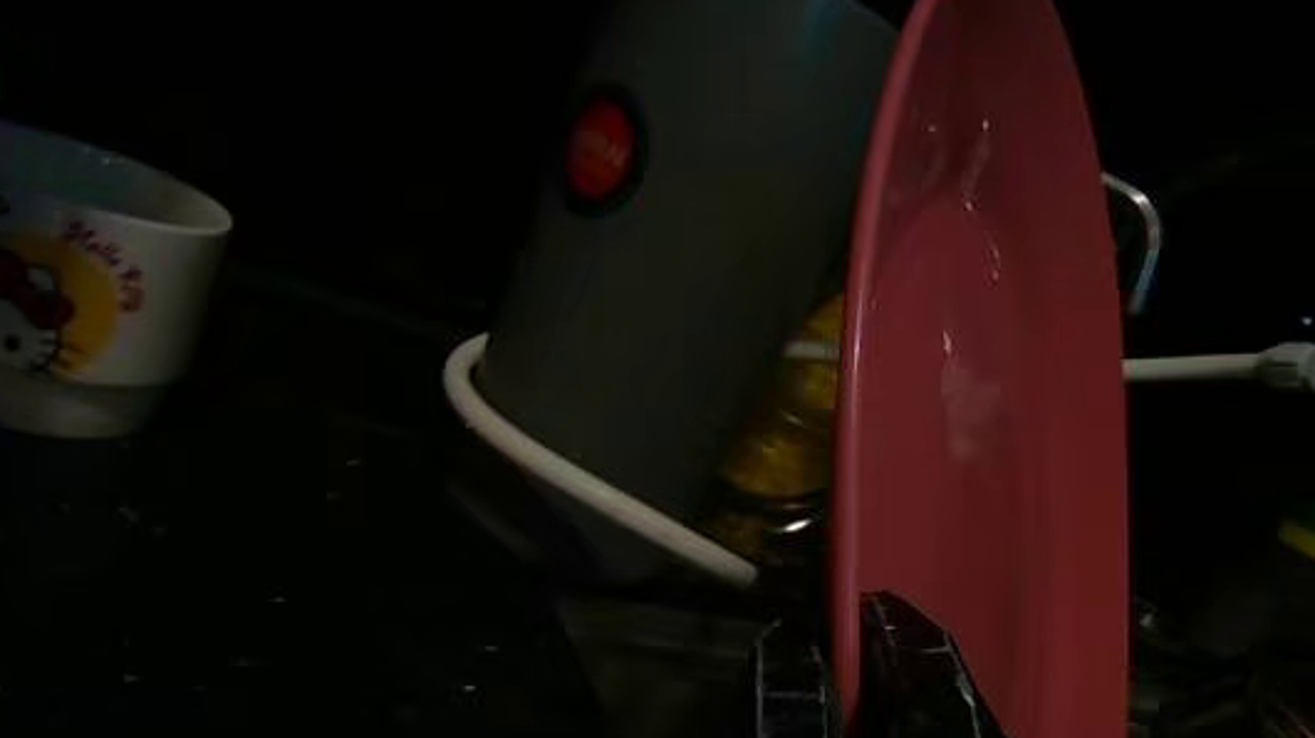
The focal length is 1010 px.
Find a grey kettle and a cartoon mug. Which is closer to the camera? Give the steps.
Grey kettle: at (677, 229), depth ≈ 36.3 cm
Cartoon mug: at (85, 278), depth ≈ 30.6 cm
Compare the depths: 30.6 < 36.3
Closer: cartoon mug
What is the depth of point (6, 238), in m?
0.294
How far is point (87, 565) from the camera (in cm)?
28.3
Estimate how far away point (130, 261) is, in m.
0.311
